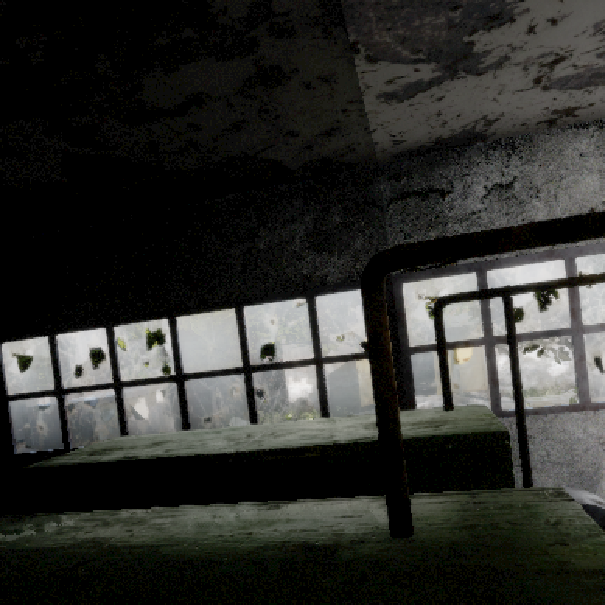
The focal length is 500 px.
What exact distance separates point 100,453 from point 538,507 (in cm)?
580

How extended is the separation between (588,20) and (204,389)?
20179 mm

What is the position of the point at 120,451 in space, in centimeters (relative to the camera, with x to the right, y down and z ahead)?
(-250, 207, 659)

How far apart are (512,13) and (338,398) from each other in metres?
27.5

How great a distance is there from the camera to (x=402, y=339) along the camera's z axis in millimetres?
8196

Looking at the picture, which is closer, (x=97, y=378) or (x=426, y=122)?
(x=426, y=122)

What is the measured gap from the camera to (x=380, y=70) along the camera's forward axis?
5.66m

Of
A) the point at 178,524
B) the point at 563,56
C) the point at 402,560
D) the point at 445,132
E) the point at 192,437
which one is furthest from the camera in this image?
the point at 445,132

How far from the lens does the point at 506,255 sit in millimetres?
7896

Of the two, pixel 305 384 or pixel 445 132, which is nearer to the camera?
pixel 445 132

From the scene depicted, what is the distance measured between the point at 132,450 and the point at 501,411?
18.4 ft

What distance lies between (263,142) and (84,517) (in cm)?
519

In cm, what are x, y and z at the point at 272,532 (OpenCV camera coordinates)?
(-18, 140, 286)

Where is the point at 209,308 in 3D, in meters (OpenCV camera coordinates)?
(-1.69, 0.17, 9.00)

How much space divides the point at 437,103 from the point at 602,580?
5.91m

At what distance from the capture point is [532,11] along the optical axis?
16.4ft

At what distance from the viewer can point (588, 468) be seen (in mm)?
7377

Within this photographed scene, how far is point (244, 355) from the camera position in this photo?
878 cm

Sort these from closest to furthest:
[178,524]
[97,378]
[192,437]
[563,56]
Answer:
1. [178,524]
2. [563,56]
3. [192,437]
4. [97,378]

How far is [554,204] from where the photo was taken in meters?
7.80

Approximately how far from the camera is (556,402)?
2438cm

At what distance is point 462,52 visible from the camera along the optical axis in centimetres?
551

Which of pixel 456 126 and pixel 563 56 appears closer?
pixel 563 56
